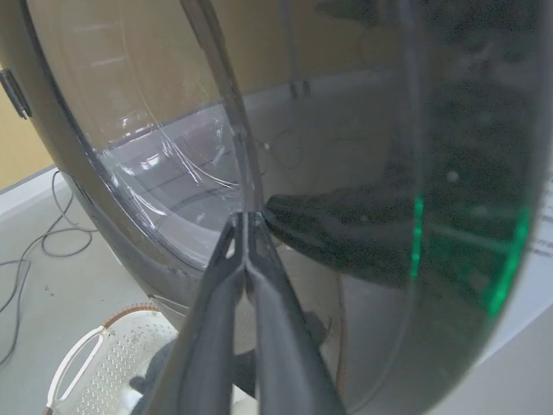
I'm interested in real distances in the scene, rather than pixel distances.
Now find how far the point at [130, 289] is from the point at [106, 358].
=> Approx. 238 millimetres.
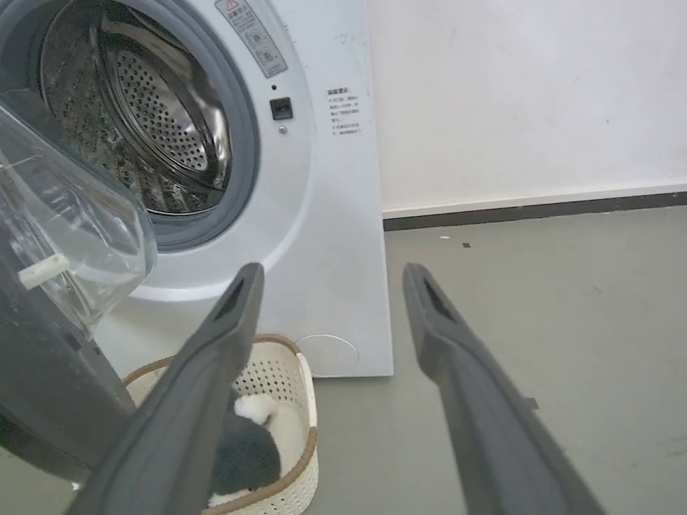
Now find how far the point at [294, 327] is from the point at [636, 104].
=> Approx. 945 millimetres.
